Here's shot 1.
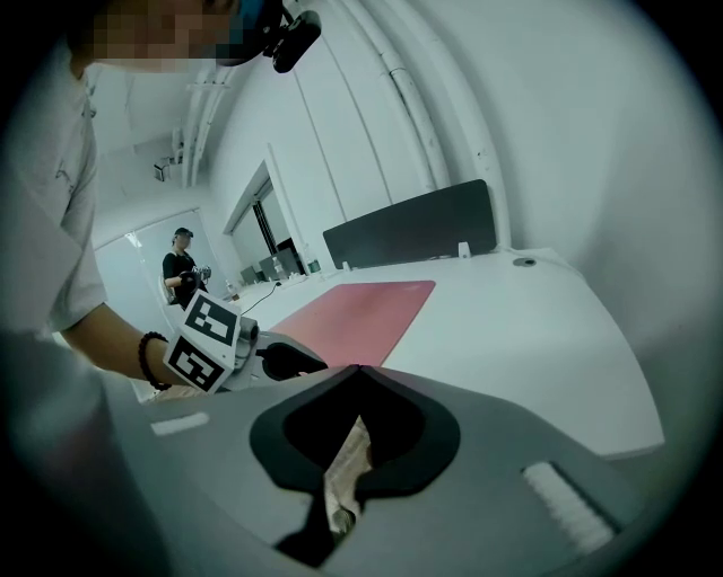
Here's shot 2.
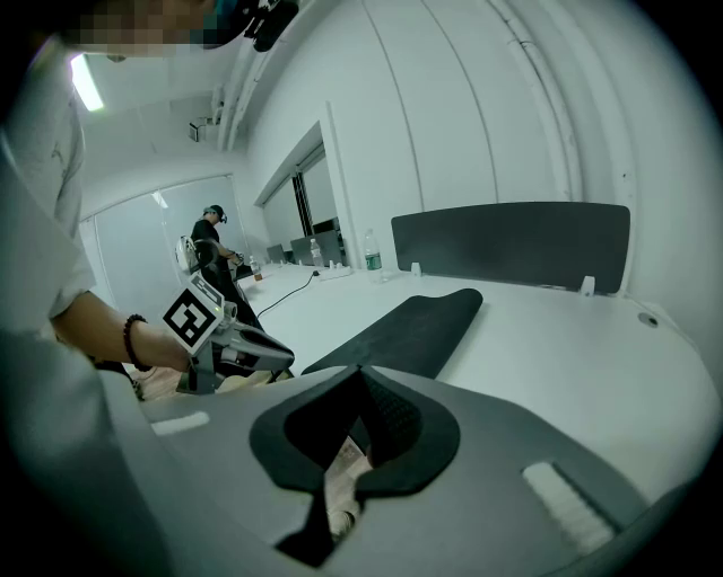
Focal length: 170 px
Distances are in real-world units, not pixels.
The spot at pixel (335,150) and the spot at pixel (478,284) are 1019 millimetres apart.
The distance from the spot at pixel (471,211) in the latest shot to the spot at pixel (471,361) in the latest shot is 436 millimetres.
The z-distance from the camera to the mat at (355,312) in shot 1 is 470 millimetres.
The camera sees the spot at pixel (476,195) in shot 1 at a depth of 441 millimetres.
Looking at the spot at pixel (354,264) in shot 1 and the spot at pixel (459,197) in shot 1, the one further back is the spot at pixel (354,264) in shot 1.
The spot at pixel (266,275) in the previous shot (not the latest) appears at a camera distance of 1747 millimetres.
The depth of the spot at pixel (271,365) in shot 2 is 222 millimetres.
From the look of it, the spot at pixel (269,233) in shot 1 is 1788 millimetres from the camera.
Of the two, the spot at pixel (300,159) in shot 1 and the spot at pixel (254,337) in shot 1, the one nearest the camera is the spot at pixel (254,337) in shot 1.
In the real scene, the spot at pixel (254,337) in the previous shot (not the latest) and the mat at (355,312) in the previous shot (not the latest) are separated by 302 millimetres, point to point.
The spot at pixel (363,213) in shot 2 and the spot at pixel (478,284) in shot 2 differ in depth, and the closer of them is the spot at pixel (478,284) in shot 2.
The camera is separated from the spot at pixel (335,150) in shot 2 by 841 millimetres.
